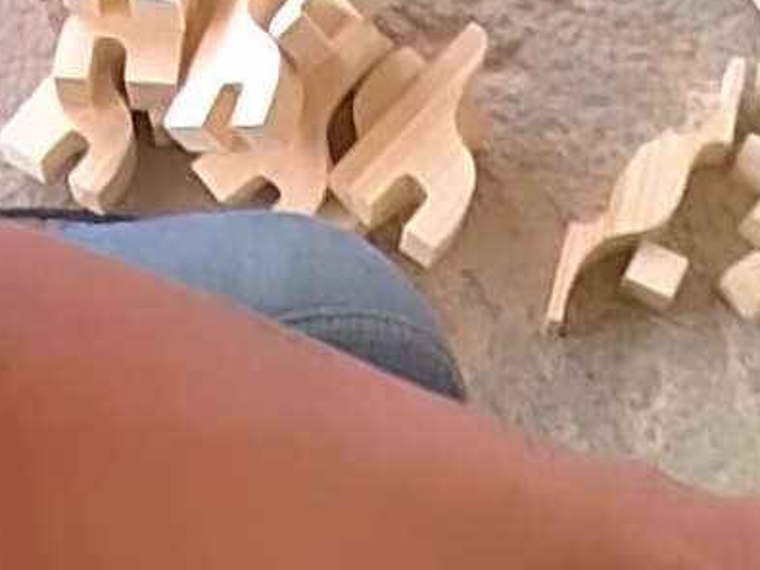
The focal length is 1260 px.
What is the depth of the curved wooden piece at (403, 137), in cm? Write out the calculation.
Edges: (488, 37), (350, 217)
Physical size ≈ 11.7 cm
Size in the image = √((488 - 350)² + (217 - 37)²) = 227 px
Depth = focal length · physical size / size in the image = 1260 · 11.7 / 227 = 64.9 cm
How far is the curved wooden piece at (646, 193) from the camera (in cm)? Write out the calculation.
Edges: (744, 60), (547, 327)
Physical size ≈ 17.5 cm
Size in the image = √((744 - 547)² + (327 - 60)²) = 332 px
Depth = focal length · physical size / size in the image = 1260 · 17.5 / 332 = 66.4 cm
